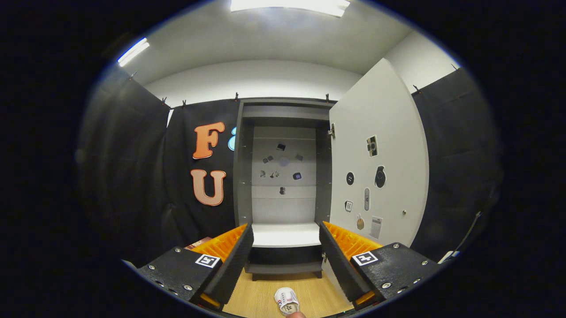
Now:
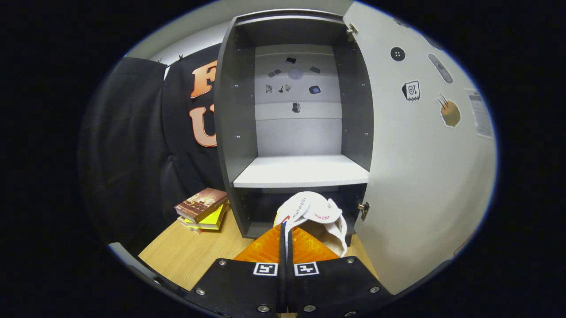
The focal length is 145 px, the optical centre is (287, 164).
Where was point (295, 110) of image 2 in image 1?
[281, 193]
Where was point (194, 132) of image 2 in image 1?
[195, 190]
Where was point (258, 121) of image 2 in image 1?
[253, 198]
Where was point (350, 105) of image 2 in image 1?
[321, 191]
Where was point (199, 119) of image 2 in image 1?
[200, 180]
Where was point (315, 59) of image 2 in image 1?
[300, 146]
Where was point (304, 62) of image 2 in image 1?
[291, 149]
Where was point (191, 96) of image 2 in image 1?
[193, 156]
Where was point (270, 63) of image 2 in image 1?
[265, 147]
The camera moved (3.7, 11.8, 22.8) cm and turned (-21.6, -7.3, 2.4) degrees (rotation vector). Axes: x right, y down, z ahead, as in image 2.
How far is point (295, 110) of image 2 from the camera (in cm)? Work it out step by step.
Same point in image 1: (281, 193)
Lens distortion: too large to triangulate
Depth by eye ≈ 51.5 cm
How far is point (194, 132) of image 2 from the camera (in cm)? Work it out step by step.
Same point in image 1: (195, 190)
Lens distortion: too large to triangulate
Depth by eye ≈ 77.3 cm
